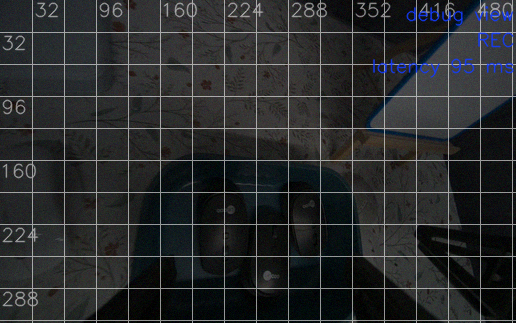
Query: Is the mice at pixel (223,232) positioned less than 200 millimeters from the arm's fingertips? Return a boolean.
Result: True
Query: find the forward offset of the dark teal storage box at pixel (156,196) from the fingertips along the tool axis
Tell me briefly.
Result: Close to 75 millimeters.
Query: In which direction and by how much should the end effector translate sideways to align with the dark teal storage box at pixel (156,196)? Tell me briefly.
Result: Maybe 95 millimeters to the left.
